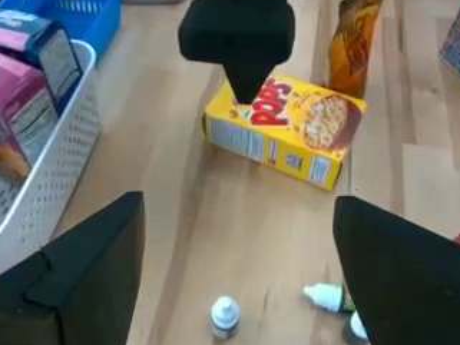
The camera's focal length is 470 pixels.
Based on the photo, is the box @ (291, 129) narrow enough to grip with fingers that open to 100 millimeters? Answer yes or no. yes
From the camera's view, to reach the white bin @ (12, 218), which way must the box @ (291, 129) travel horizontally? left
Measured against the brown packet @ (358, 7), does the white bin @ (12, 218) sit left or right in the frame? left
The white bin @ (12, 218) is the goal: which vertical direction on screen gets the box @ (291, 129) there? down
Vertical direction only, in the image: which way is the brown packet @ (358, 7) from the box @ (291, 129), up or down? up
